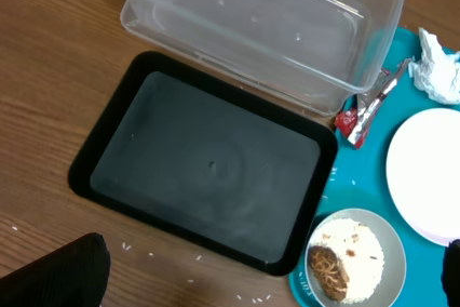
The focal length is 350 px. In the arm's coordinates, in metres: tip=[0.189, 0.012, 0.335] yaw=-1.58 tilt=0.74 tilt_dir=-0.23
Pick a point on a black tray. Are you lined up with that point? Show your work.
Black tray: pixel (201, 159)
Where the gripper would land if lowered vertically: (218, 230)
Error right in the image ≈ -0.025 m
Error up in the image ≈ 0.083 m
Image right, in the arm's axes = (cos(yaw), sin(yaw)) = (cos(-1.58), sin(-1.58)) = (-0.009, -1.000)
Image up, in the arm's axes = (-sin(yaw), cos(yaw)) = (1.000, -0.009)
Move = error right × image right + error up × image up = -0.025 × (-0.009, -1.000) + 0.083 × (1.000, -0.009) = (0.083, 0.024) m
New position = tip + move = (0.189, 0.012) + (0.083, 0.024) = (0.272, 0.036) m
Length of the move = √(0.083² + 0.024²) = 0.086 m
Lined up (within 0.02 m)? 0.086 ≥ 0.02, so no
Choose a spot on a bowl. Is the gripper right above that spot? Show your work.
Bowl: pixel (395, 262)
Where the gripper would land if lowered vertically: (218, 230)
Error right in the image ≈ 0.212 m
Error up in the image ≈ -0.036 m
Image right, in the arm's axes = (cos(yaw), sin(yaw)) = (cos(-1.58), sin(-1.58)) = (-0.009, -1.000)
Image up, in the arm's axes = (-sin(yaw), cos(yaw)) = (1.000, -0.009)
Move = error right × image right + error up × image up = 0.212 × (-0.009, -1.000) + (-0.036) × (1.000, -0.009) = (-0.038, -0.212) m
New position = tip + move = (0.189, 0.012) + (-0.038, -0.212) = (0.151, -0.200) m
Length of the move = √((-0.038)² + (-0.212)²) = 0.215 m
Lined up (within 0.02 m)? 0.215 ≥ 0.02, so no
